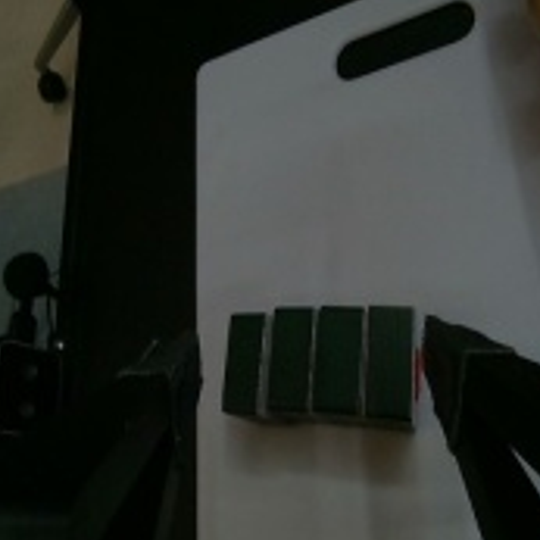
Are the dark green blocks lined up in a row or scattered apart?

They are lined up side by side in a row.

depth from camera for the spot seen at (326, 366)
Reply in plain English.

The depth is 20.5 centimeters.

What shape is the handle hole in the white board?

It is a long slot with rounded ends.

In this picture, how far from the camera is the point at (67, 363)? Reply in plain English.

30.3 centimeters or so.

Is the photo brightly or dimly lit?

The photo is dimly lit, with many areas in deep shadow.

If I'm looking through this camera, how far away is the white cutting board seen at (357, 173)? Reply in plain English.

Its depth is about 25.8 centimeters.

